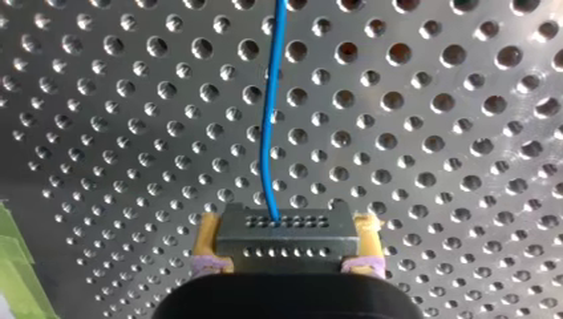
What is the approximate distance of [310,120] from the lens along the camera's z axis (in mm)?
180

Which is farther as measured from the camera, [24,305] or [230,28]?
[24,305]

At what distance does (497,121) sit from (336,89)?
68mm

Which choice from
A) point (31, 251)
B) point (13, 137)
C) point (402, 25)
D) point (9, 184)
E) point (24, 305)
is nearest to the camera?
point (402, 25)

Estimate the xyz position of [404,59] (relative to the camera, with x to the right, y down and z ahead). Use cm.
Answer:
(4.8, -4.5, 16.0)

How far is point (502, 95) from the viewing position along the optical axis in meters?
0.160

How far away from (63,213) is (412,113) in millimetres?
210

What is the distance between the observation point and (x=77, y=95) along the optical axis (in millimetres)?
192

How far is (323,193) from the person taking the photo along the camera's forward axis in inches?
8.02

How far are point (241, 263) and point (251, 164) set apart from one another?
0.297 feet

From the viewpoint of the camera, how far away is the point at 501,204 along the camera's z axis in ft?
0.624

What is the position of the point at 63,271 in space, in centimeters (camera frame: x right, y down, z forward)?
(-15.5, 7.1, 28.4)

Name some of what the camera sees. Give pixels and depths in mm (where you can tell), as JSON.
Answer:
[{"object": "blue cable", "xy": [270, 133]}, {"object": "grey connector", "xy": [290, 230], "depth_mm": 114}]

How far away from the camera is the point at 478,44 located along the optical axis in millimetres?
150

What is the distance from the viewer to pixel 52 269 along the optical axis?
0.934 ft

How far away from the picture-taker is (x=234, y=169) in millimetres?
204

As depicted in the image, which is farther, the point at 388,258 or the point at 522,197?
the point at 388,258

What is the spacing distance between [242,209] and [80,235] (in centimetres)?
17.8
